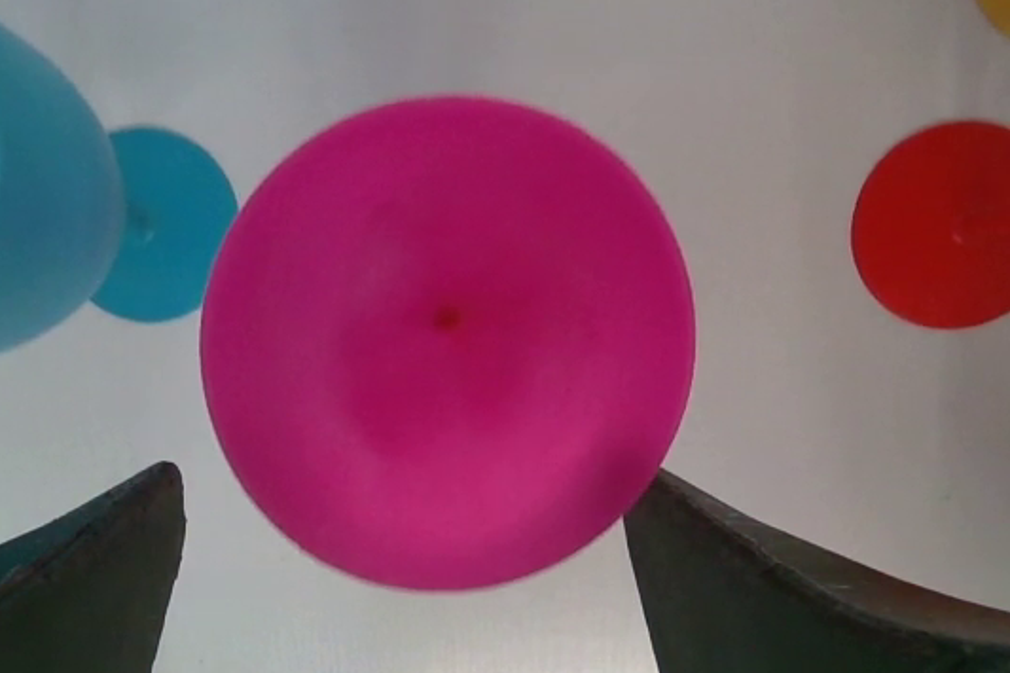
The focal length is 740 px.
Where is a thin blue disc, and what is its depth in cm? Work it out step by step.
Location: (182, 201)
Edge pixels: (158, 321), (177, 135)
Size in pixels = sqrt((177 - 158)^2 + (321 - 135)^2) = 187 px
Actual size ≈ 7.2 cm
Distance = focal length * actual size / size in pixels = 740 * 7.2 / 187 = 28.5 cm
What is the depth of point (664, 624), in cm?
12.6
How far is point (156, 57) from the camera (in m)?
0.279
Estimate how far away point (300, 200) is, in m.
0.118
